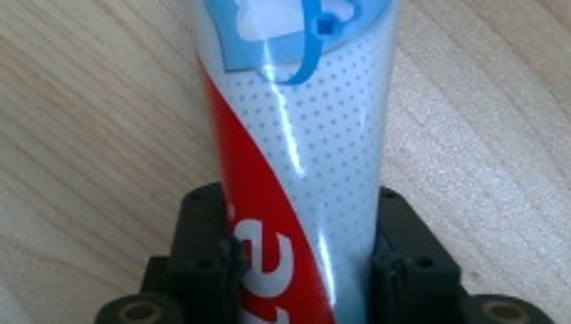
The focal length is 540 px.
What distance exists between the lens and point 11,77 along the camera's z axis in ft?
0.40

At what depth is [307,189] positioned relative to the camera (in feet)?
0.26

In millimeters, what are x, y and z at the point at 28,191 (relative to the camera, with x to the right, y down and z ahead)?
(-59, 7, 120)

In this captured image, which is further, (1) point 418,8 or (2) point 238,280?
(1) point 418,8

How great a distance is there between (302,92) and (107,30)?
6.5 centimetres

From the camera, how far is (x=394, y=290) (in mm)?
76

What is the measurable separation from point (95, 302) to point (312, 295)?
6.4cm

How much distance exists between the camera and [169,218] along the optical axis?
0.395 feet

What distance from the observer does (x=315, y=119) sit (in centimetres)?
7.9

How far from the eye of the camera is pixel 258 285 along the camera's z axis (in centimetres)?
7.9

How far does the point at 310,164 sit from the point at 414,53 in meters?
0.06

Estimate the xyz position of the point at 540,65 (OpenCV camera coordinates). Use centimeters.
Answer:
(5.6, -2.1, 12.5)

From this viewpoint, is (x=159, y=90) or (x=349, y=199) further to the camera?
(x=159, y=90)

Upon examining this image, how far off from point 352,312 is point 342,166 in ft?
0.07

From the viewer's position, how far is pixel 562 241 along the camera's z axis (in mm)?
123

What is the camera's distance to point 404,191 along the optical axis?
122 mm

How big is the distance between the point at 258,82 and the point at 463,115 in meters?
0.06

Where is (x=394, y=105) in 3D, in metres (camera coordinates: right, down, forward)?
(0.024, -0.012, 0.123)

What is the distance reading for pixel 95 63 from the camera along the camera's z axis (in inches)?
4.80

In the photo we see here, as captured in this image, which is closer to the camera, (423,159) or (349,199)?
(349,199)

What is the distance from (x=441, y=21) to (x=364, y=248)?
0.215ft
